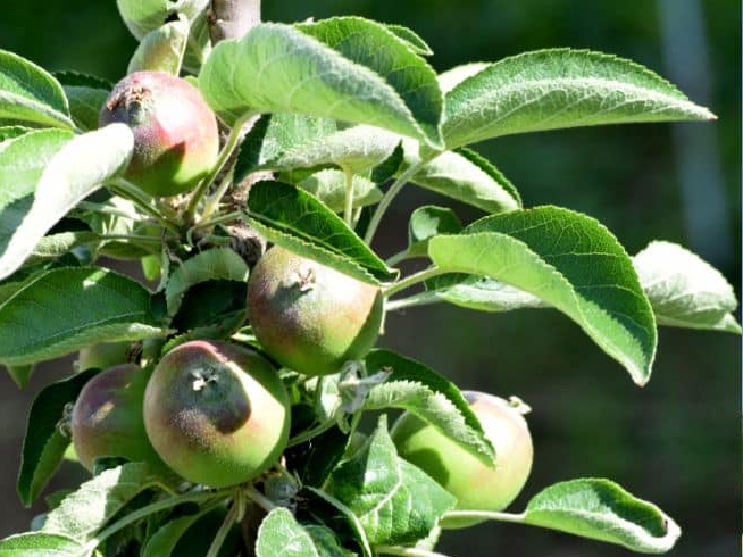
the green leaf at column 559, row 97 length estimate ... 2.6 in
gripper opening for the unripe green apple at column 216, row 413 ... 1.5 in
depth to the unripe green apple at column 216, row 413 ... 19.6 in
